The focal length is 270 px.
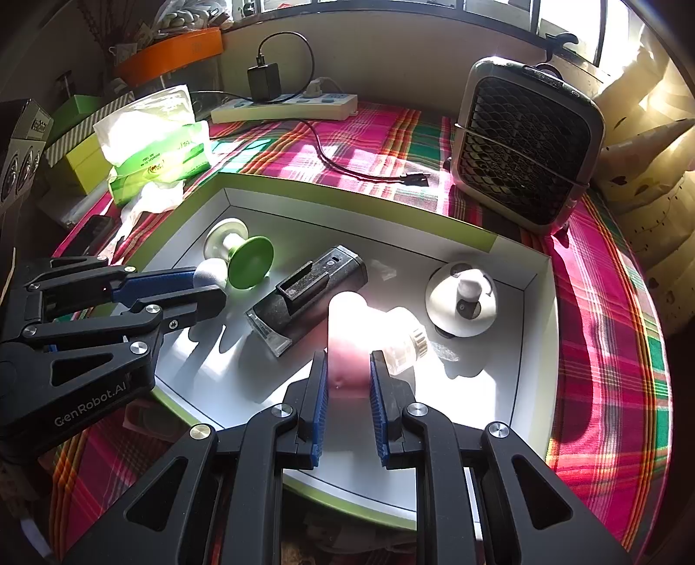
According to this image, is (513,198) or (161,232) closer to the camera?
(161,232)

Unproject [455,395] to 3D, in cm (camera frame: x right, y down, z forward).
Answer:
(5.4, 5.1, 11.7)

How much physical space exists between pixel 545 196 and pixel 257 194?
0.717 ft

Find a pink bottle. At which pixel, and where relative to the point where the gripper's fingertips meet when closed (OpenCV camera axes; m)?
(347, 343), offset (0.000, -0.015, -0.019)

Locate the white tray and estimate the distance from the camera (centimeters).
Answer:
[539,304], 12.4 centimeters

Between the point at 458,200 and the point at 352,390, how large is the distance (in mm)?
182

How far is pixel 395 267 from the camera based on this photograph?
0.533 feet

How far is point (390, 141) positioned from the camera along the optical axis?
281 mm

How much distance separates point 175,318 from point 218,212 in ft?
0.393

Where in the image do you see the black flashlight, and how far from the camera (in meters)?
(303,296), 0.126 meters

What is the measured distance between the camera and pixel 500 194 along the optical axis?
6.98 inches

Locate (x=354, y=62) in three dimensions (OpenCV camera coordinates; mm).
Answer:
(16, -438, 373)

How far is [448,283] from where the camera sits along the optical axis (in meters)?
0.135

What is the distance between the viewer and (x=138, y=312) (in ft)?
0.308

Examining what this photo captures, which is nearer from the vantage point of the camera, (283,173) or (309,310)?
(309,310)

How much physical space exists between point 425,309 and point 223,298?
11.2 centimetres

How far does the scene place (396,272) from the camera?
0.527 feet

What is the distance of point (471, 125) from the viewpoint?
0.529ft

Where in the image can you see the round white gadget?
[460, 299]

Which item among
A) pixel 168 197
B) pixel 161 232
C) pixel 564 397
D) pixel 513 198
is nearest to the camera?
pixel 564 397

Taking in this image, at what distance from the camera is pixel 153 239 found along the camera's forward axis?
143 millimetres
